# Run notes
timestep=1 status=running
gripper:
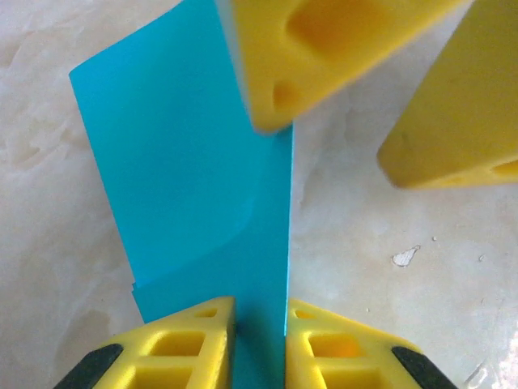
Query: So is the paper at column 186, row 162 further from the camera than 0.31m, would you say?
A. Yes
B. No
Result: B
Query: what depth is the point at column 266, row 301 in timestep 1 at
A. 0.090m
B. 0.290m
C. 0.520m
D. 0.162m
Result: A
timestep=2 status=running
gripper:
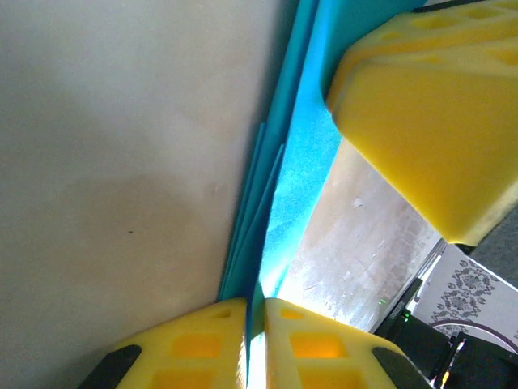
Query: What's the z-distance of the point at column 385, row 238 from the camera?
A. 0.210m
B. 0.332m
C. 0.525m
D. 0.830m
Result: A
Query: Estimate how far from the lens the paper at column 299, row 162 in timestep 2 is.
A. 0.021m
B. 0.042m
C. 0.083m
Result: C
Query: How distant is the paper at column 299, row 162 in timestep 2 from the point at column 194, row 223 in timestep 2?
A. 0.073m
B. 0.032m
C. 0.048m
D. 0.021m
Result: B
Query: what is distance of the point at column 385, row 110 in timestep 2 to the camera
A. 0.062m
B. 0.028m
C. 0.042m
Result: A
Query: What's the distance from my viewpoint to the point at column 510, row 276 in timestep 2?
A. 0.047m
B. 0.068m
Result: B
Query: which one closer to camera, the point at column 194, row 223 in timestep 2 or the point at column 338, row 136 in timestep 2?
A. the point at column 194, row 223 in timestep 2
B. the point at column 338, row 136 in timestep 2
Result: A
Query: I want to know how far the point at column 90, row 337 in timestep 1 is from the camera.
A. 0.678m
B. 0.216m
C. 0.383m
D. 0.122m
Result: D
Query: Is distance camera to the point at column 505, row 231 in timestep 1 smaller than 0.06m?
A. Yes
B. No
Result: B
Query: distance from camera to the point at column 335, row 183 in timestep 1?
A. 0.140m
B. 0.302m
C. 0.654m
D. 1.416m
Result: A
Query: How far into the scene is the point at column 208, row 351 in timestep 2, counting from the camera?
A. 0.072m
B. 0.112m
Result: A
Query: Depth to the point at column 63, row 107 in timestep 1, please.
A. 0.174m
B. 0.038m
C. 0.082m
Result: A
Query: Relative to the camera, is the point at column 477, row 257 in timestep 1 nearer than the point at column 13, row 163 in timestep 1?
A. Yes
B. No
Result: A
